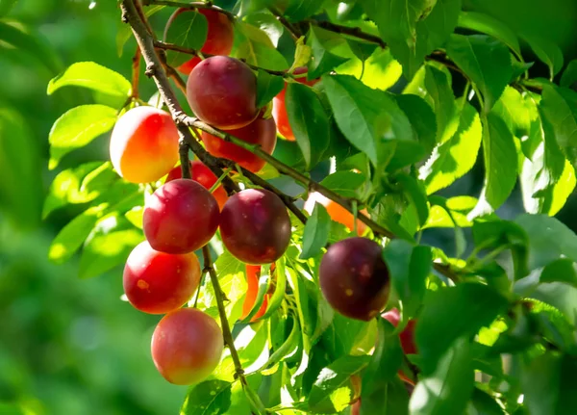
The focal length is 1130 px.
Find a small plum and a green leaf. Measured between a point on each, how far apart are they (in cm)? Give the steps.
Small plum: pixel (355, 277), depth ≈ 40.9 cm
Green leaf: pixel (496, 164), depth ≈ 58.7 cm
Gap across the image ≈ 9.7 cm
Depth gap = 58.7 - 40.9 = 17.8 cm
Distance = √(gap across the image² + depth gap²) = √(9.7² + 17.8²) = 20.3 cm
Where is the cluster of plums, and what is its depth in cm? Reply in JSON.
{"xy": [213, 212], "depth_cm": 47.8}
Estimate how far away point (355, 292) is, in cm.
41.2
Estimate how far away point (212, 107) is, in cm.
49.0
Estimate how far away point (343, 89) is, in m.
0.450
